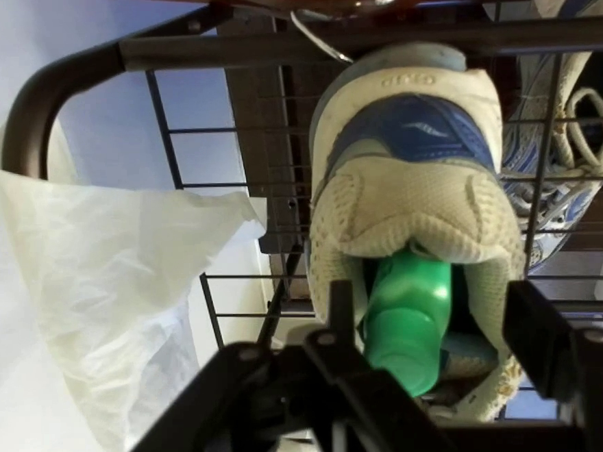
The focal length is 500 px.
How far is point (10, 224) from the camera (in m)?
0.17
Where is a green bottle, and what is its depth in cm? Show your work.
Location: (409, 309)
Endpoints: (365, 315), (446, 330)
Size in the image = √((446 − 365)² + (330 − 315)²) = 82 px
True size ≈ 2.6 cm
Distance = focal length × true size ÷ size in the image = 500 × 2.6 ÷ 82 = 15.9 cm
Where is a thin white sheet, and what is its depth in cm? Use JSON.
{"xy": [125, 274], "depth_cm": 20.6}
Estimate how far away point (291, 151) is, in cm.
58.7
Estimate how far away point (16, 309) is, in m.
0.57
